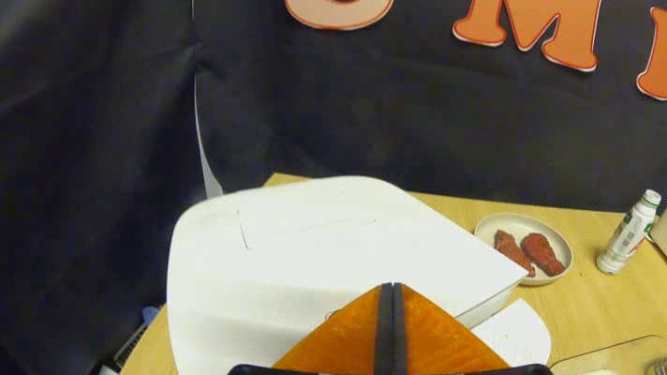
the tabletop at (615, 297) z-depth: 32 cm
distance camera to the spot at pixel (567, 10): 40 cm
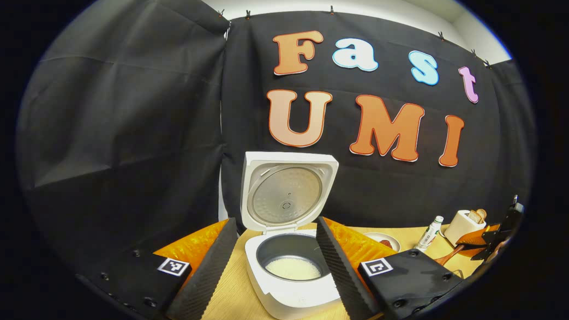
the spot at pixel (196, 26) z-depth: 55 cm
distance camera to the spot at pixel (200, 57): 66 cm
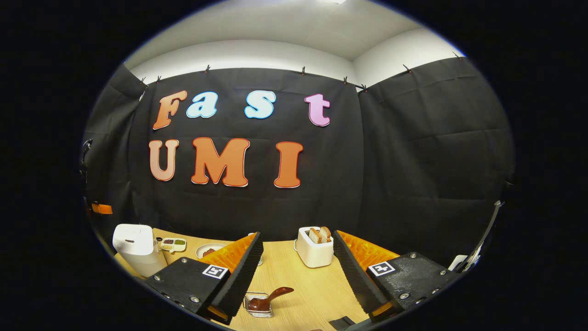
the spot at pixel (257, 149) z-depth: 85 cm
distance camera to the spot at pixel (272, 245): 73 cm
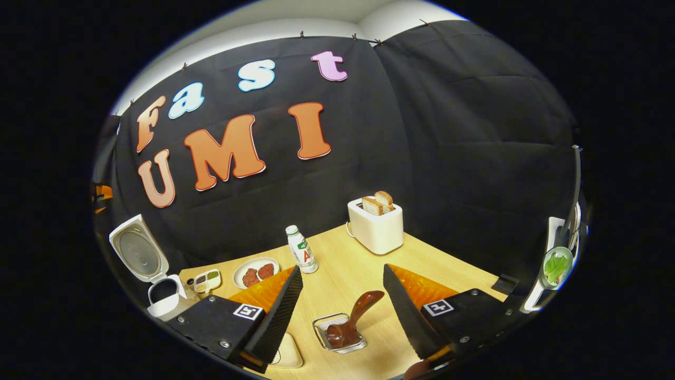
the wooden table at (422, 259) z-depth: 45 cm
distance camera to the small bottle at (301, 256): 49 cm
